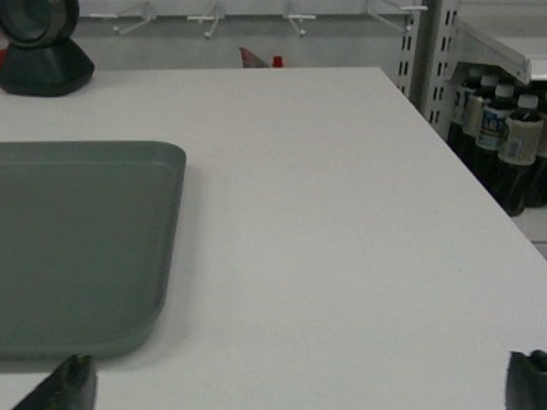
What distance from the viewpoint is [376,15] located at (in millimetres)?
1181

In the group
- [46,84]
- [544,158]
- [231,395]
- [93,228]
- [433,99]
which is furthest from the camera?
[433,99]

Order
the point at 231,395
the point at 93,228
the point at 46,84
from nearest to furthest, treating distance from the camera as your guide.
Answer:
the point at 231,395
the point at 93,228
the point at 46,84

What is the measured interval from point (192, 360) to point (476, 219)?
0.792 ft

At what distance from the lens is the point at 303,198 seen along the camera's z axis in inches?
18.23

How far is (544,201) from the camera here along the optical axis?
1.134 meters

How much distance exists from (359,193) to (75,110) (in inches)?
13.02

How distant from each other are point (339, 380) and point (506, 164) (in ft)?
2.890

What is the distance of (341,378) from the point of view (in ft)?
0.947

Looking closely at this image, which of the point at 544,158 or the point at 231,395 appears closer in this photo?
the point at 231,395

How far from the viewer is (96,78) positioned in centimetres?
73.4

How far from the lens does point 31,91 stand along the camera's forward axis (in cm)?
66.6

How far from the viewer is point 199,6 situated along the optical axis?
3.803 feet

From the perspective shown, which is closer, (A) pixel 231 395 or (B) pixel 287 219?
(A) pixel 231 395

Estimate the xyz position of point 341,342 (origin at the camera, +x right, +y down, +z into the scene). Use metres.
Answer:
(0.035, 0.072, 0.314)

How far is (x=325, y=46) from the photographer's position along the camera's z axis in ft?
4.000

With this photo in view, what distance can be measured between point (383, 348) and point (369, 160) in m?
0.252

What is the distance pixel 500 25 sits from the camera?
1.115m

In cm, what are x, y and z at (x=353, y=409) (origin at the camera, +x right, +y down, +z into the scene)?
(3.6, 9.2, 27.1)

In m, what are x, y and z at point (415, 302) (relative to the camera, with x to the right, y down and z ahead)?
(0.081, 0.056, 0.348)

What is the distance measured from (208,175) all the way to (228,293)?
168 millimetres

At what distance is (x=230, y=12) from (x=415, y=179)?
76.9 cm
